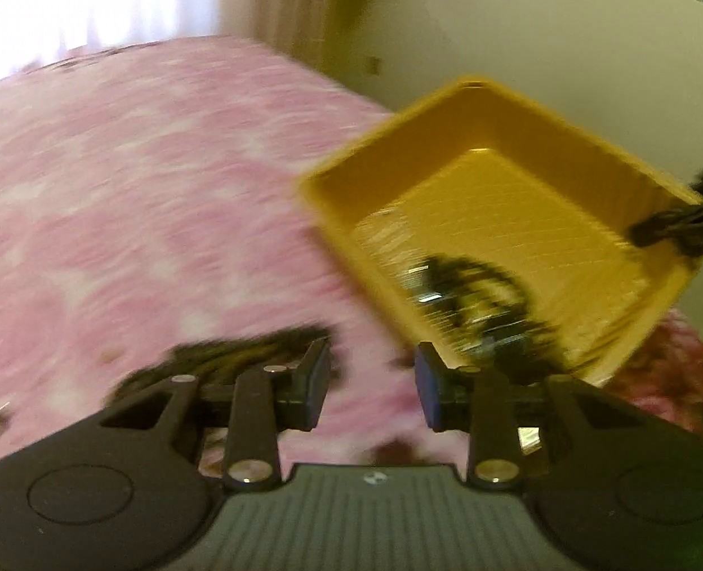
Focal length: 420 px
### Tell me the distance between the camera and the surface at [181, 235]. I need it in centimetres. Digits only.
34.1

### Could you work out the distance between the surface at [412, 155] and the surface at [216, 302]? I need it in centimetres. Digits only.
20.5

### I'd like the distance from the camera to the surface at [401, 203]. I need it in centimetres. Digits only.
36.3

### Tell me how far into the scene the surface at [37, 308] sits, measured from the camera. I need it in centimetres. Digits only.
25.4

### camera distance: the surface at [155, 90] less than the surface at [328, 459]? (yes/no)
No

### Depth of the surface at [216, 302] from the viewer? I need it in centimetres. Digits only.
28.6

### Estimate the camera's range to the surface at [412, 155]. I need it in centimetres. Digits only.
35.3

